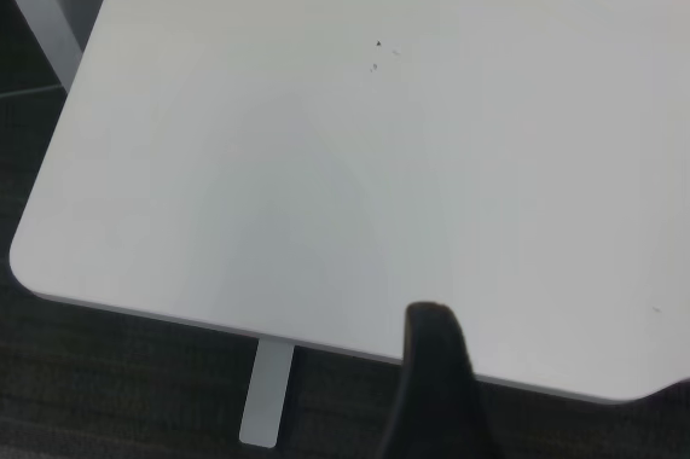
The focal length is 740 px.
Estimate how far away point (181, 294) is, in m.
0.487
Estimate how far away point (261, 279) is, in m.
0.490
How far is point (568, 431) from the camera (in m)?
1.323
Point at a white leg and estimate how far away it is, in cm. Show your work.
Location: (260, 425)
Edges: (249, 390), (284, 396)
Apparent size = √((284 − 249)² + (396 − 390)²) = 36 px
Actual size ≈ 6.8 cm
Distance from the camera = focal length × actual size / apparent size = 740 × 6.8 / 36 = 139.8 cm
